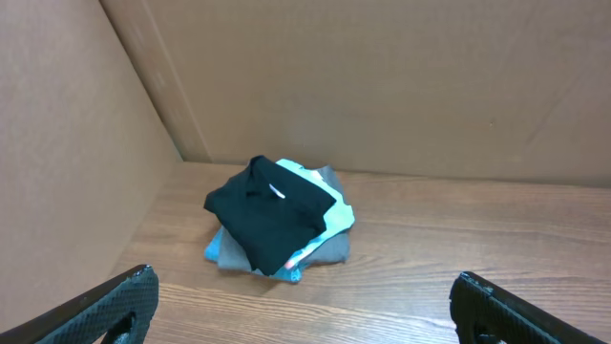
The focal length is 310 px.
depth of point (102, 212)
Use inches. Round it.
About 26 inches
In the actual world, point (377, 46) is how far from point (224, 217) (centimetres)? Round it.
About 43 centimetres
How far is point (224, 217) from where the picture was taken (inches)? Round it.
About 24 inches
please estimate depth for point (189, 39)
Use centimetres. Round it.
About 63 centimetres
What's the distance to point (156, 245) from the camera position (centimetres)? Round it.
About 75 centimetres
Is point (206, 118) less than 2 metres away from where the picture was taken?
Yes
